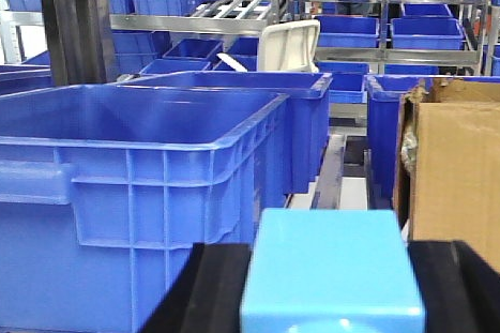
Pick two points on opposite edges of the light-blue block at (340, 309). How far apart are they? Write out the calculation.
Physical size ≈ 3.0 cm
Edge pixels: (241, 309), (423, 309)
Apparent size = 423 - 241 = 182 px
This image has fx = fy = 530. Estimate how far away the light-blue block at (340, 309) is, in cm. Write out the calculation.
Distance = focal length * physical size / apparent size = 530 * 3.0 / 182 = 8.7 cm
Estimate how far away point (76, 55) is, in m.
1.054
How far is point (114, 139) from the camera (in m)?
0.802
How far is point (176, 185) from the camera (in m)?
0.392
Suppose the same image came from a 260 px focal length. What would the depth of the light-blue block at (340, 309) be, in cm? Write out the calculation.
Distance = focal length * physical size / apparent size = 260 * 3.0 / 182 = 4.3 cm
